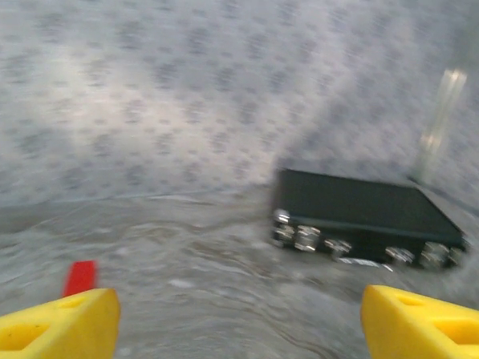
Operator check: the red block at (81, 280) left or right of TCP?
left
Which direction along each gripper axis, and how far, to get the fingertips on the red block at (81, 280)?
18.7 cm left, 19.1 cm down, 21.9 cm forward
